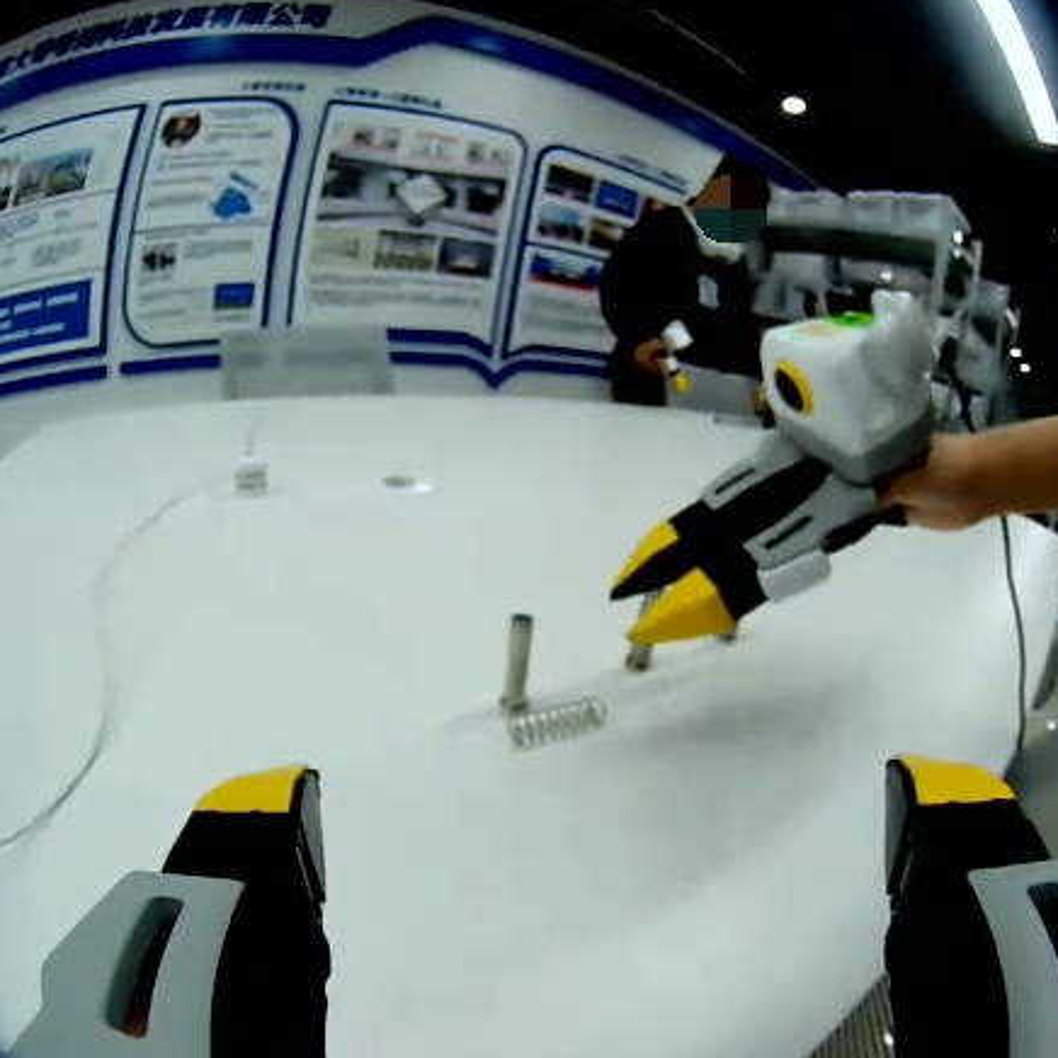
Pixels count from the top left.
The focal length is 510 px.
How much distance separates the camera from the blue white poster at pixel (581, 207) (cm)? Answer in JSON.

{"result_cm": 219.2}

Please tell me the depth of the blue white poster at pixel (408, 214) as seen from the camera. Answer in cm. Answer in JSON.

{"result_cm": 178.9}

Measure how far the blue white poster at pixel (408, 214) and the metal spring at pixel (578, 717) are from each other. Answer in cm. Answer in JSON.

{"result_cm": 223.8}

